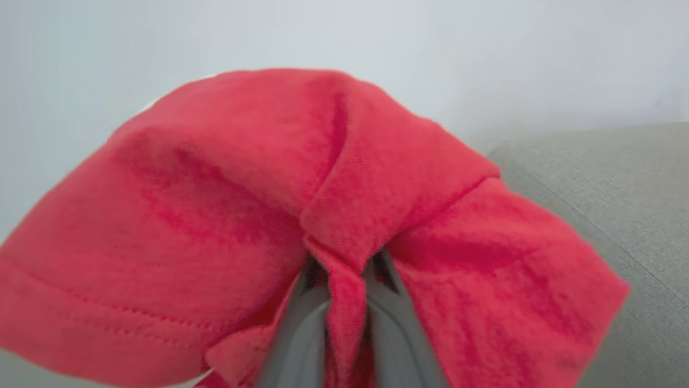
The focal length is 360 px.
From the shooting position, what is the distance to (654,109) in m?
1.076

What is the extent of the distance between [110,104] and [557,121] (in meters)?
0.995

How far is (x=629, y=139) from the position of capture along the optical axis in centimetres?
56.7

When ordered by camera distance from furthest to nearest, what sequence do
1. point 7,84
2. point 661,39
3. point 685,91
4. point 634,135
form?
point 685,91, point 661,39, point 634,135, point 7,84

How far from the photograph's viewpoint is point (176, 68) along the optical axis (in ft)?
1.722

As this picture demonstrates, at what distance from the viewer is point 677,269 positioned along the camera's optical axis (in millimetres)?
378

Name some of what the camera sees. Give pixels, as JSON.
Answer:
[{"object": "red cloth", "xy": [238, 226]}]

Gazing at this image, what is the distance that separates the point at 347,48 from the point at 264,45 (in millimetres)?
138

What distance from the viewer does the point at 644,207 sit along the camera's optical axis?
0.440m

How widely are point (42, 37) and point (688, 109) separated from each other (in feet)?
5.532

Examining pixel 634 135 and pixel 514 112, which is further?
pixel 514 112

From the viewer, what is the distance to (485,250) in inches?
3.81

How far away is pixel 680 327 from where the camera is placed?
35.0 cm

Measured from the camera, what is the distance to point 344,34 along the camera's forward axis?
59.2cm

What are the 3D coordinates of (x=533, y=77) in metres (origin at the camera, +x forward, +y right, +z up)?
(0.808, 0.424, 0.261)

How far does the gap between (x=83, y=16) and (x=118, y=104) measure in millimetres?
121

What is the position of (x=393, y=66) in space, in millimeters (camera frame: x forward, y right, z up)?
(662, 90, 232)

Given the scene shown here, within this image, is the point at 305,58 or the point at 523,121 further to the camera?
the point at 523,121
